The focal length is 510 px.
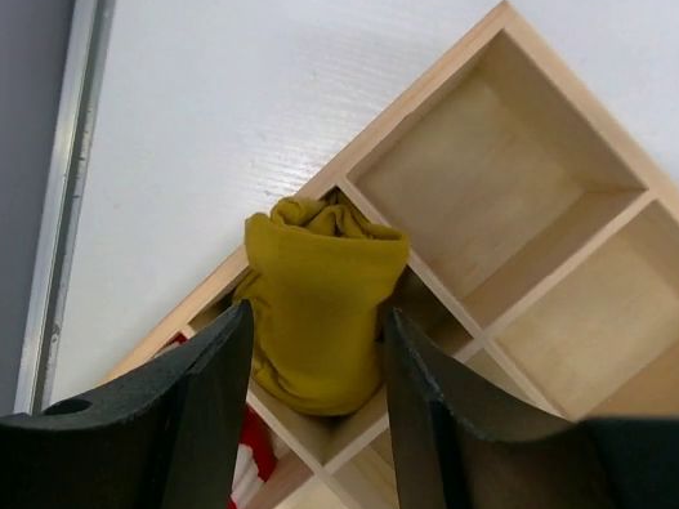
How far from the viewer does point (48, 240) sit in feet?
0.842

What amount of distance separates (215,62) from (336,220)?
0.106 meters

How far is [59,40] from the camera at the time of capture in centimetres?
25.8

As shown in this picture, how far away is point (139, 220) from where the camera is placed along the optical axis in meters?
0.232

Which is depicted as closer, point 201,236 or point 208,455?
point 208,455

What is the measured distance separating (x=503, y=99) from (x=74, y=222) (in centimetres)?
20.5

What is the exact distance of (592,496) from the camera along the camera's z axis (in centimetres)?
3.4

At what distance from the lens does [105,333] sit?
9.37 inches

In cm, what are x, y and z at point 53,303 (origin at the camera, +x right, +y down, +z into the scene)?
(-14.9, 2.6, 26.1)

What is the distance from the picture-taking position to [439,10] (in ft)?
0.706

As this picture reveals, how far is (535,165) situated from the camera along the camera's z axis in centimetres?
21.5

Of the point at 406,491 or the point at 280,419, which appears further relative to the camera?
the point at 280,419

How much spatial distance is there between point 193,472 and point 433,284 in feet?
0.348

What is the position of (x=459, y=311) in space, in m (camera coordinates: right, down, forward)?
(0.041, 0.019, 0.173)

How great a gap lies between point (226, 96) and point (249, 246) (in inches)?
3.68

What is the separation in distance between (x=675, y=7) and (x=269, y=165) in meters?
0.183

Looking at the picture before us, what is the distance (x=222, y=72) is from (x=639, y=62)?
179 millimetres

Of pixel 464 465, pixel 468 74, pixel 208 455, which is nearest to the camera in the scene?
pixel 464 465

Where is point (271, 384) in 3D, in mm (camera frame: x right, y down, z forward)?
(-25, 48, 187)

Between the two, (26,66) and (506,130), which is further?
(26,66)

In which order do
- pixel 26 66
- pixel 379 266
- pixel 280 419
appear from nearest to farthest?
pixel 379 266, pixel 280 419, pixel 26 66

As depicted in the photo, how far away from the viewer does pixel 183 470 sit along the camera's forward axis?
0.272ft

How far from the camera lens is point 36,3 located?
241 mm
